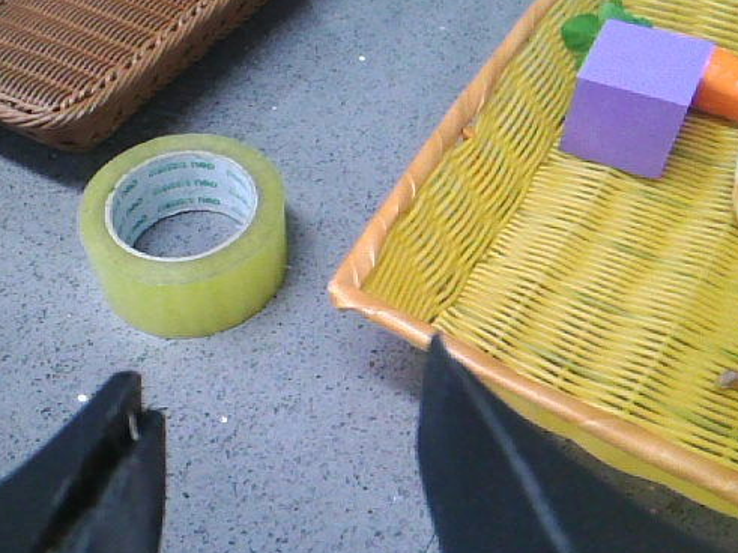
### If the tape @ <197, 295> were in the middle of the frame, which direction, left or right, would the camera turn to put the purple block @ <639, 77> there instead?
right

### If the items were numbered upward starting from the bottom of the picture, which of the purple block @ <639, 77> or the tape @ <197, 295> gets the smaller number?
the tape

### Which way should the yellow basket @ <592, 287> slide to get closer to the centre of the photo, right or left?
left

### Which side of the purple block @ <639, 77> needs a block so the tape @ <197, 295> can't slide sideways into it, left or right, from the camera's view?
left

### Of the two sideways gaps around the yellow basket @ <592, 287>, is the gap to the left border the larger one?
yes

